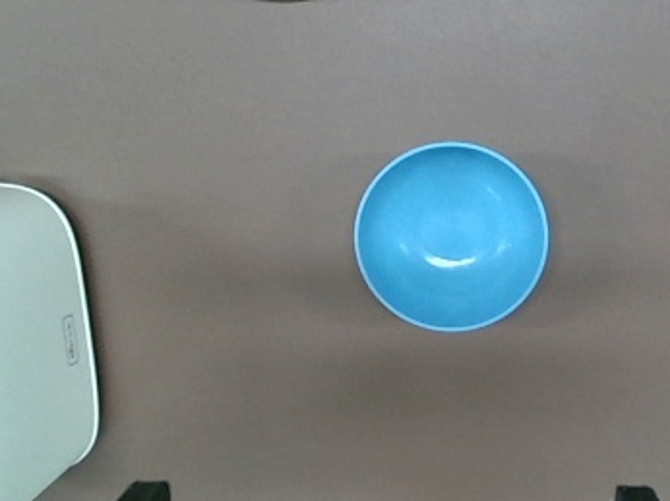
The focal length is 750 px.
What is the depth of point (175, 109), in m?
0.565
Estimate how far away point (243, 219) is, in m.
0.577
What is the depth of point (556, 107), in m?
0.556
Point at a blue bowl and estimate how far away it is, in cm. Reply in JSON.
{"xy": [452, 229], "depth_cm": 55.9}
